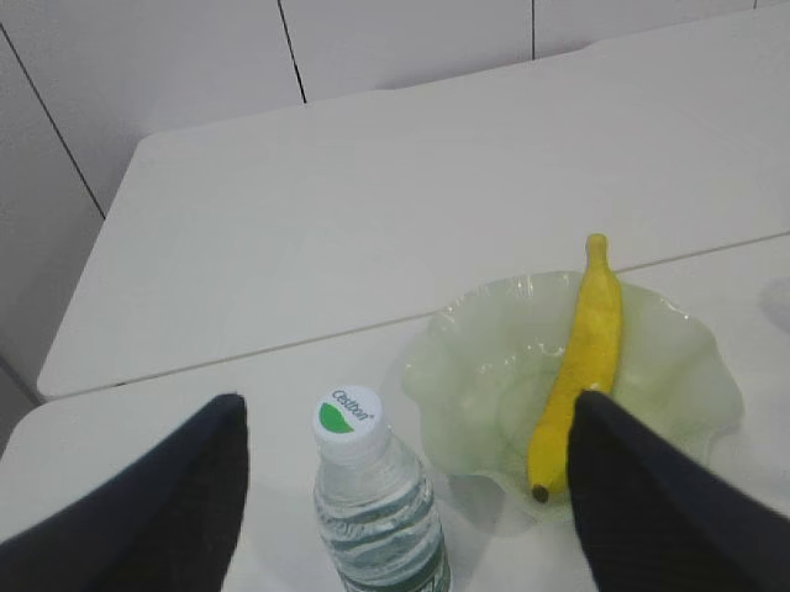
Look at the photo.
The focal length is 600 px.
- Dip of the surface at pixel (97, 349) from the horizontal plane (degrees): 0
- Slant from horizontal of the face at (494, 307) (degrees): 53
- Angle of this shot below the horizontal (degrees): 39
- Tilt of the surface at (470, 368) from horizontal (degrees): 52
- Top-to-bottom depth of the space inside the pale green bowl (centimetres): 5.1
